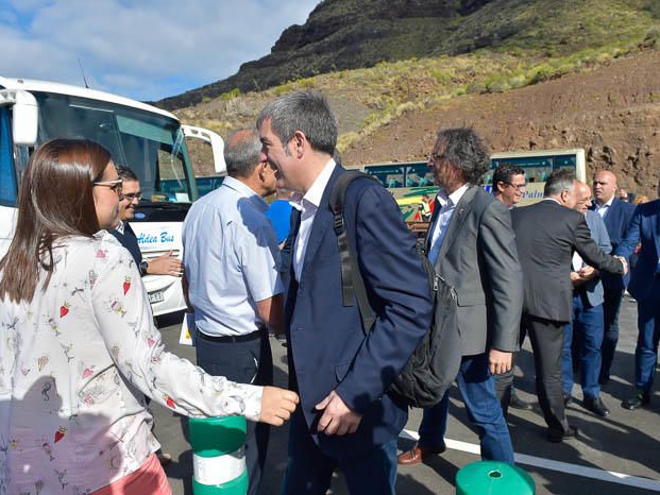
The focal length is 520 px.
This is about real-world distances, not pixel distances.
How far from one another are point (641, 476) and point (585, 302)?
157 centimetres

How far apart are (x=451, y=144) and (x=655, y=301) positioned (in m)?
2.66

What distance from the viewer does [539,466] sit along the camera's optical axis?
3572 mm

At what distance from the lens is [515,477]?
1292 mm

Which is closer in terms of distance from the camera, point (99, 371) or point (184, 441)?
point (99, 371)

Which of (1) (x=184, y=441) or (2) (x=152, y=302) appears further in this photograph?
(2) (x=152, y=302)

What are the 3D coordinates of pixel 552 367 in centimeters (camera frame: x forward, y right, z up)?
(377, 162, -87)

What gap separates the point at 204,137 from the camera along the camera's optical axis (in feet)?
26.6

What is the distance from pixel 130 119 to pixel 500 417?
628 centimetres

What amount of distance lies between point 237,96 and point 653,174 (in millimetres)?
38564

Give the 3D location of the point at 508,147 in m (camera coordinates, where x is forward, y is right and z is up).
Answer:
(28.38, 9.80, 5.51)

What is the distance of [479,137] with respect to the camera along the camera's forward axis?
3.24 m

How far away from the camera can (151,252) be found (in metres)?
6.59

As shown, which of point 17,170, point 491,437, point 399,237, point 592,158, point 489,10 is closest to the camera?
point 399,237

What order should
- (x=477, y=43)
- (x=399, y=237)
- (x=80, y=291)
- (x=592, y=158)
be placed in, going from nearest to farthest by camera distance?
(x=80, y=291), (x=399, y=237), (x=592, y=158), (x=477, y=43)

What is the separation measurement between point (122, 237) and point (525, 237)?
2.89 m

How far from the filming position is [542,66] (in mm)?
36474

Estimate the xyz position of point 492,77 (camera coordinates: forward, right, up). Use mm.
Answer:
(40854, 12835, 13456)

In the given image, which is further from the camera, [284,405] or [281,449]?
[281,449]

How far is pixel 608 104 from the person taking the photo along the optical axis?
27.4 meters

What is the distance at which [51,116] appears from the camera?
6396mm

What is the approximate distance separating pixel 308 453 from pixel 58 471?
946mm

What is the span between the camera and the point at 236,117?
43.9 metres
